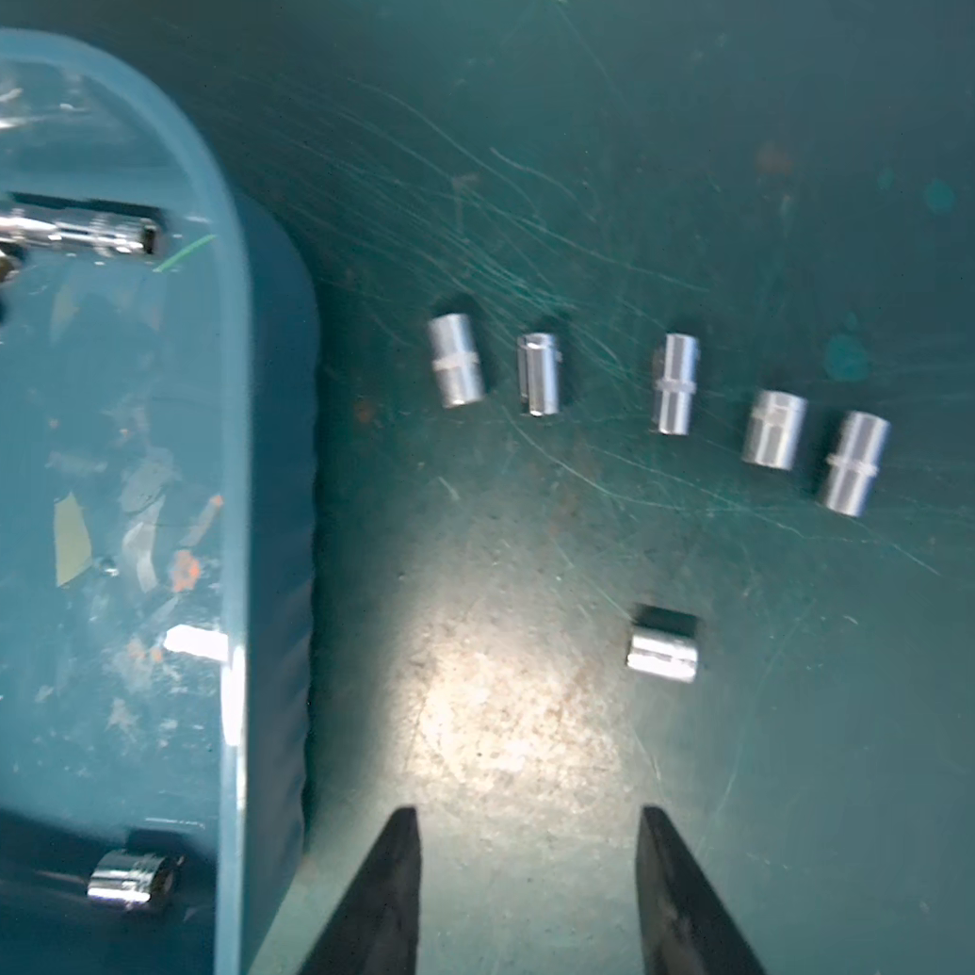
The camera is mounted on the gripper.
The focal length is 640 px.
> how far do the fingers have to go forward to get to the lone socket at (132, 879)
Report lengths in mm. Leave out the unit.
71
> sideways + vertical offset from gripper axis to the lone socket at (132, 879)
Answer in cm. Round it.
left 12, down 11
